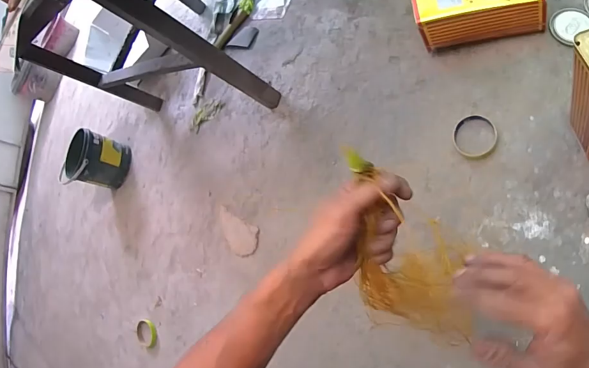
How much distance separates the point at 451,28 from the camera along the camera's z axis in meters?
0.670

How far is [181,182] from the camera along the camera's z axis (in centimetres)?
111.7

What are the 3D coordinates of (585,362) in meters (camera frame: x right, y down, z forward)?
(0.209, 0.132, 0.208)

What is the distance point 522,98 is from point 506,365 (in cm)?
58.4

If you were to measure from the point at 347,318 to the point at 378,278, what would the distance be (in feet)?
1.308

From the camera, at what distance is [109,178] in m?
1.285

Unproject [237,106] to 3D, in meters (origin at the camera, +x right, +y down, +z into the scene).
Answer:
(-0.163, -0.210, 1.052)

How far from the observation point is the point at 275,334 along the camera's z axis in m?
0.349

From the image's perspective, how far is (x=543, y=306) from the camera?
8.80 inches

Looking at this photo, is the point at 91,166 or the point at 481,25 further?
the point at 91,166

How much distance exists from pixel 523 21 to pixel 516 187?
33.6cm

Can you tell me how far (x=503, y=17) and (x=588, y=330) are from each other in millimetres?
618

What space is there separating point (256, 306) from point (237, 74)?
1.942 ft

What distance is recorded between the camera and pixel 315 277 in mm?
339

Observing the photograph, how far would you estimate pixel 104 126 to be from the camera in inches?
61.38

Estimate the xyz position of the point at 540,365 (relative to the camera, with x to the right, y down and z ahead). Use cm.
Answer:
(16.8, 12.9, 21.5)

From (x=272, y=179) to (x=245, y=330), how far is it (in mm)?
596

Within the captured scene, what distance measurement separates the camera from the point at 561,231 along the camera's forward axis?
1.756 ft

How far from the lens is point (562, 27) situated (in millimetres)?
613
